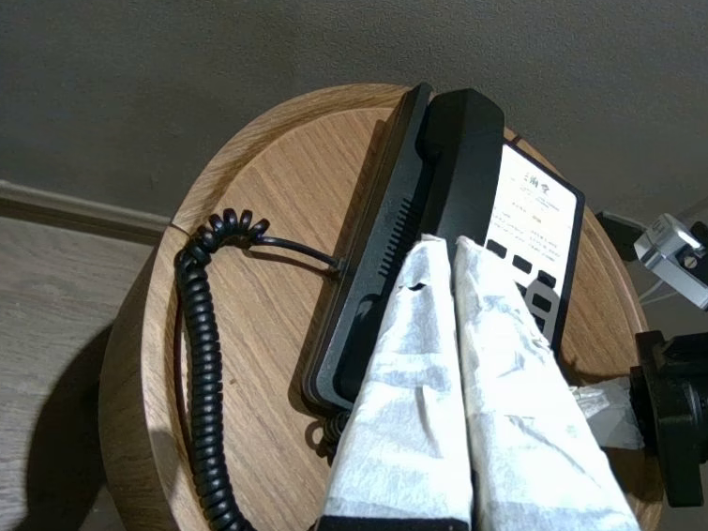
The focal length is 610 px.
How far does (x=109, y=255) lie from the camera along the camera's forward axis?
893 mm

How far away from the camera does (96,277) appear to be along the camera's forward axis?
878mm

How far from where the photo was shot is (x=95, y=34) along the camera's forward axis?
1.750ft

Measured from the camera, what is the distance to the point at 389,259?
34.1cm

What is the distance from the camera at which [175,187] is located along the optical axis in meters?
0.780

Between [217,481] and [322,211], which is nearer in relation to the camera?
[217,481]

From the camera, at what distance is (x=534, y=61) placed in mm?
552

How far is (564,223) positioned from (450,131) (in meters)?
0.119

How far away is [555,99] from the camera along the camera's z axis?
1.977 ft

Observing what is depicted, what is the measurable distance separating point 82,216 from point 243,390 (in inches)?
24.33

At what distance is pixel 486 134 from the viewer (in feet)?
1.177

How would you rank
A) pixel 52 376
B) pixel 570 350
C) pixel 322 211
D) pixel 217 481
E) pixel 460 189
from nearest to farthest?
pixel 217 481
pixel 460 189
pixel 322 211
pixel 570 350
pixel 52 376

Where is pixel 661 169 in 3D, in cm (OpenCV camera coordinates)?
(37.4, -11.7, 71.9)

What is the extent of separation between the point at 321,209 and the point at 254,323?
3.50 inches

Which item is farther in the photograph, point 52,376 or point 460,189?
point 52,376

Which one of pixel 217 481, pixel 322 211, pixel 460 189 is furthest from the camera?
pixel 322 211

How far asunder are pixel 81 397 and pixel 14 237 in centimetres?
23.0

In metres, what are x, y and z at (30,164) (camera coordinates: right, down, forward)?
(-0.373, -0.116, 0.737)

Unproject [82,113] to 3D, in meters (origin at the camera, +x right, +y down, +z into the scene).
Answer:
(-0.273, -0.153, 0.642)

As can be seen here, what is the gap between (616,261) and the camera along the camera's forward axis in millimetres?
520

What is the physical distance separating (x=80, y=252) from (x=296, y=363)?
0.642 meters

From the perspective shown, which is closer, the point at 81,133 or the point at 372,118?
the point at 372,118

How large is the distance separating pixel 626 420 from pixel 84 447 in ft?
2.383
